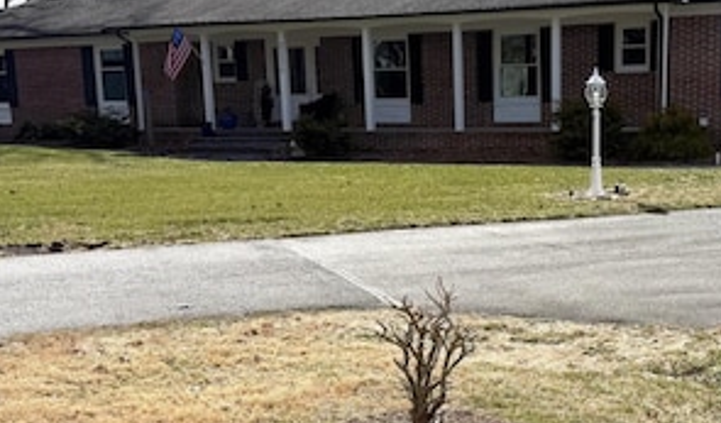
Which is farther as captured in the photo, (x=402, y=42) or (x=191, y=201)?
(x=402, y=42)

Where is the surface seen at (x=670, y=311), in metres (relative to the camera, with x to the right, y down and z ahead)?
(2.16, 0.70, 5.97)

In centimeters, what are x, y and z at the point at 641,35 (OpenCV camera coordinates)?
(572, -359, 1725)

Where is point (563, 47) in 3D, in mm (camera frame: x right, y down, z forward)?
(4306, -3479, 18193)

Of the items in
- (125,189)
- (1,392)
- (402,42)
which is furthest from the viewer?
(402,42)

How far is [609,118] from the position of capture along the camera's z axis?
52.8ft

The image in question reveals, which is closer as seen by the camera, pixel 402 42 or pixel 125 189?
pixel 125 189

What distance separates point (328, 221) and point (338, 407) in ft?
19.8

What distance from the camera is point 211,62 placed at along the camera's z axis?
22.3 metres

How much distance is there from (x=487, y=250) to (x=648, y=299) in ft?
7.56

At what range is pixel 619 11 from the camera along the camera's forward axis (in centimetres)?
1657

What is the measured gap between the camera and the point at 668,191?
37.6 feet

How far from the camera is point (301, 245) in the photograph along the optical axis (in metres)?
9.09

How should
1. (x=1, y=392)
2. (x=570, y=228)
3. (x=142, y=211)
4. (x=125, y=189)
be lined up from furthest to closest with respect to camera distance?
(x=125, y=189) > (x=142, y=211) > (x=570, y=228) > (x=1, y=392)

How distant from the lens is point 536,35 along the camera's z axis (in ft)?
61.2

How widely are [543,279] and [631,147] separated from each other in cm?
971

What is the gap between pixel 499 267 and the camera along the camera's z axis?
765 centimetres

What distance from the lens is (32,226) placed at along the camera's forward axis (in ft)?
34.8

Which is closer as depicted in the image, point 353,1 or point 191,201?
point 191,201

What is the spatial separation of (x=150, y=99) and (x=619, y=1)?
12564 millimetres

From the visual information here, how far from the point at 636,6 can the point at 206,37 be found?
1052cm

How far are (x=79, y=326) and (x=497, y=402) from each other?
326 centimetres

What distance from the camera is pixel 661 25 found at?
54.0 ft
